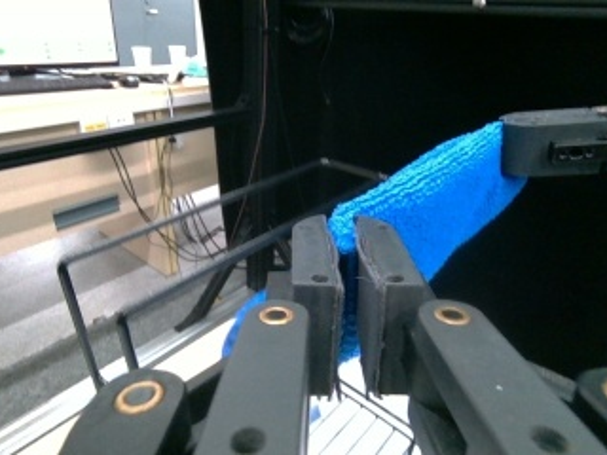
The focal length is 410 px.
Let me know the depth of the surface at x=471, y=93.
40.6in

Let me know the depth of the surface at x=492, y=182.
7.2in

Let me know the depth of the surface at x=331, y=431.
15.9in

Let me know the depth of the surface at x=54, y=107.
45.3in

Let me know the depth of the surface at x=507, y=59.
37.4in

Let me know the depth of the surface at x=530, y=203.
40.5in

